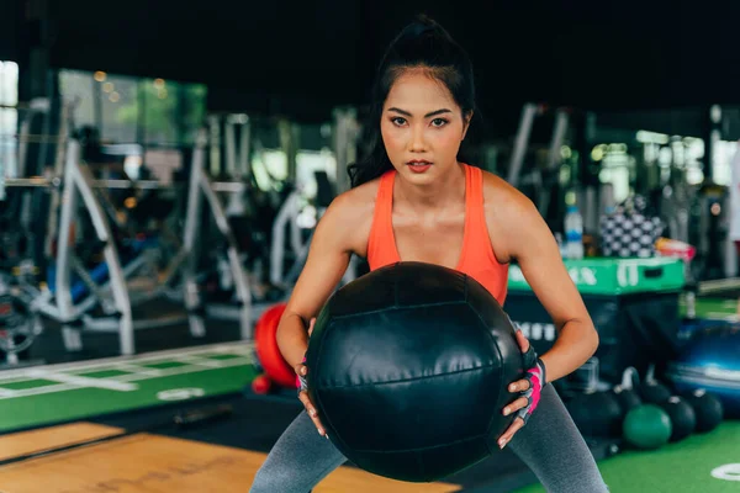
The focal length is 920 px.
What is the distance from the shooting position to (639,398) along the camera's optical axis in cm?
349

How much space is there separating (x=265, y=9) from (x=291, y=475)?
257 inches

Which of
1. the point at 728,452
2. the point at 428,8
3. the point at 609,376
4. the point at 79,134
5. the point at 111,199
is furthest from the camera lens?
the point at 428,8

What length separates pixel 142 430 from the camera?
3.52 m

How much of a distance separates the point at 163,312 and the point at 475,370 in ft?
22.9

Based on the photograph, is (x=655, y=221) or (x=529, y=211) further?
(x=655, y=221)

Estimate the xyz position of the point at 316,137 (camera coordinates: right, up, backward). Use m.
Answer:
(-0.63, 1.29, -10.88)

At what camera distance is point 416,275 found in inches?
52.7

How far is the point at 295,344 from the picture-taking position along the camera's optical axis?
5.14 feet

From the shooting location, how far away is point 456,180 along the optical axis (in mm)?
1619

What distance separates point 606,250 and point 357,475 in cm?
210

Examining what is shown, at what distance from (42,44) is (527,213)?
4.97 m

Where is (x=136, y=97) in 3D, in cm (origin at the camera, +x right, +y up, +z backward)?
(-317, 201, -1247)

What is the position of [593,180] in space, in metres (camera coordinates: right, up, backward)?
(2.58, 0.76, -10.60)

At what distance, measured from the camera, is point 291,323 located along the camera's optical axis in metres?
1.62

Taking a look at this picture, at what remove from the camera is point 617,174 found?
45.3 ft

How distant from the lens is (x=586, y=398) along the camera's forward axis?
3.41 metres

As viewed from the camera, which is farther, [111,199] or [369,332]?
[111,199]

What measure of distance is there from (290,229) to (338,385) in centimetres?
644

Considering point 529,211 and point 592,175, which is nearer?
point 529,211

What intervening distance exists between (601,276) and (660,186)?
7247 mm

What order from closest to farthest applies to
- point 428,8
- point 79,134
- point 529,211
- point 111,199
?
1. point 529,211
2. point 79,134
3. point 111,199
4. point 428,8

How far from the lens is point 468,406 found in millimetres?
1277
